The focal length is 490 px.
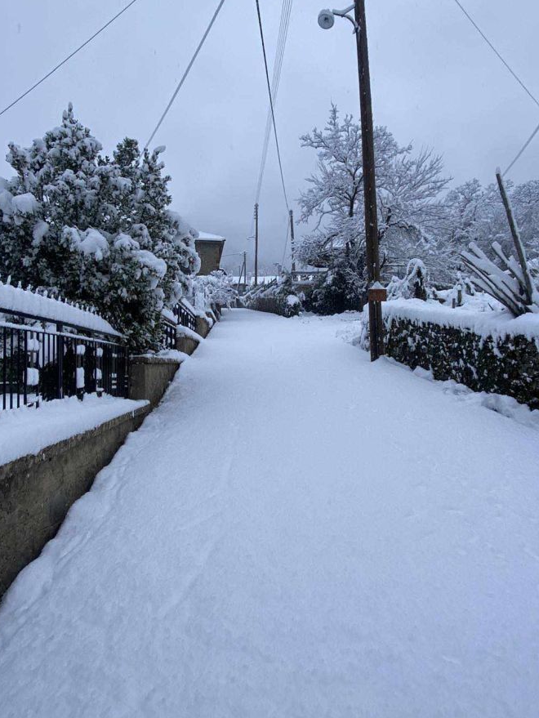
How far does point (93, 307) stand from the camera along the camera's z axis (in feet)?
17.4

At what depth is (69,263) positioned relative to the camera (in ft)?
17.3

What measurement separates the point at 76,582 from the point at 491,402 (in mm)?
4600

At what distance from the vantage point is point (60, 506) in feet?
11.4

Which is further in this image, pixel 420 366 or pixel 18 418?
pixel 420 366

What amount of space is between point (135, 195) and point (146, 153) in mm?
693

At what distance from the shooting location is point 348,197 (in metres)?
23.3

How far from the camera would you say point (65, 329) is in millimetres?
4340

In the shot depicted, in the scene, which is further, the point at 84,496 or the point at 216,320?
the point at 216,320

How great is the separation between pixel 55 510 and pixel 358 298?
68.5ft

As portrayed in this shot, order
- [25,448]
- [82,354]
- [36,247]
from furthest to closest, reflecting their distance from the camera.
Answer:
[36,247] > [82,354] > [25,448]

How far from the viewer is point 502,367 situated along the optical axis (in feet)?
18.2

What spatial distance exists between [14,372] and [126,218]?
292cm

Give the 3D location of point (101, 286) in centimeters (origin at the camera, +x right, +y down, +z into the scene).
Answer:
(-179, -79, 530)

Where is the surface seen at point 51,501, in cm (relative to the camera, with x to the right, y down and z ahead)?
(-143, 92, 330)

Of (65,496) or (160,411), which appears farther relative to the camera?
(160,411)

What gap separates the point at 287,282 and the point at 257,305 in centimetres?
592

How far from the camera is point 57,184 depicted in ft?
17.3

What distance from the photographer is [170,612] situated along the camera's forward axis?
8.29 ft

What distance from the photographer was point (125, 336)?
552cm

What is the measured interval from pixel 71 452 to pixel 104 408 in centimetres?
84

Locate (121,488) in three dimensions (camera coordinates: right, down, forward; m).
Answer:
(-1.18, 1.02, 3.99)

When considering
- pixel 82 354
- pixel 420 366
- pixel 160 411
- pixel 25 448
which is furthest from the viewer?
pixel 420 366
